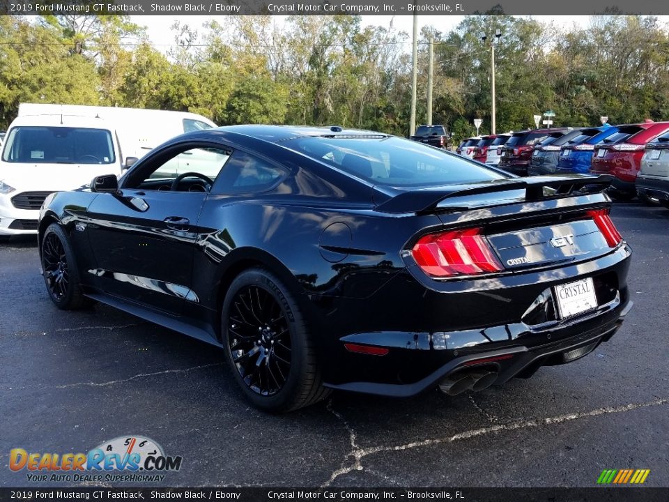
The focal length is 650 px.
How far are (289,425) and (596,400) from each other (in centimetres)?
169

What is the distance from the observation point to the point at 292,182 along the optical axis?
3.47 m

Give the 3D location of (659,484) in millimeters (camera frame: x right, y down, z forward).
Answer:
(1346, 965, 2711)

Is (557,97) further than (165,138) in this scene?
Yes

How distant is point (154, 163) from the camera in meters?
4.55

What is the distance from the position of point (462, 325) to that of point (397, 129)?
48.7m

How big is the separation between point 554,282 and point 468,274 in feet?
1.50

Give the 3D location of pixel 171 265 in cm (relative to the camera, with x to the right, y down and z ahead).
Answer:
(-101, 9, 404)

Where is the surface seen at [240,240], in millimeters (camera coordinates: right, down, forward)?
(-499, -57, 3463)

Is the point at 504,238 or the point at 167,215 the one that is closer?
the point at 504,238

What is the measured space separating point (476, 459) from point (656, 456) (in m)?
0.81

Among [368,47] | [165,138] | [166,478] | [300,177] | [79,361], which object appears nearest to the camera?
[166,478]

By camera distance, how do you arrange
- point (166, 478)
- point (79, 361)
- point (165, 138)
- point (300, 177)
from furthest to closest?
point (165, 138)
point (79, 361)
point (300, 177)
point (166, 478)

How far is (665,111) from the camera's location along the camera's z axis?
161 feet

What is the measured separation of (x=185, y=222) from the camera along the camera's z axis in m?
3.89

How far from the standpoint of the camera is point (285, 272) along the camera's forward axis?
3.18 m

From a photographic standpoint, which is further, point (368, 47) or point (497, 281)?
point (368, 47)

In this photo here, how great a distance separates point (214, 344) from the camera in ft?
12.4

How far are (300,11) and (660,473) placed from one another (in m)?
48.3

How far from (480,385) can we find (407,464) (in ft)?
1.59

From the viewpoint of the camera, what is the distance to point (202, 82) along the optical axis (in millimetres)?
42156

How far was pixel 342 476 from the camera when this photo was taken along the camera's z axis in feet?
9.25

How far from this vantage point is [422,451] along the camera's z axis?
3.03 meters
